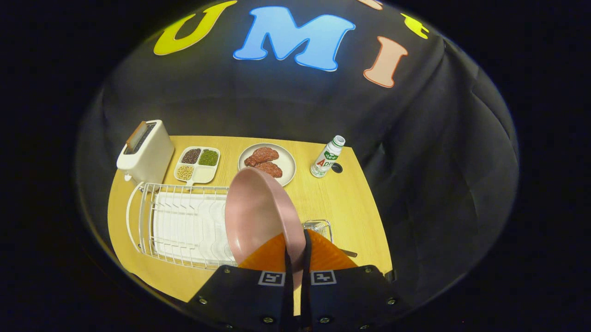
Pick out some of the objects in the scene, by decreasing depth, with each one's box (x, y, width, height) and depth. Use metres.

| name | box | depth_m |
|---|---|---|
| white plate | [238, 143, 58, 43] | 0.564 |
| brown meat patty | [245, 147, 34, 19] | 0.537 |
| brown meat patty | [254, 162, 29, 16] | 0.514 |
| white bottle | [310, 135, 35, 43] | 0.474 |
| white divided tray | [174, 146, 47, 39] | 0.425 |
| metal wire basket | [302, 219, 31, 24] | 0.385 |
| white divided tray | [152, 192, 84, 75] | 0.312 |

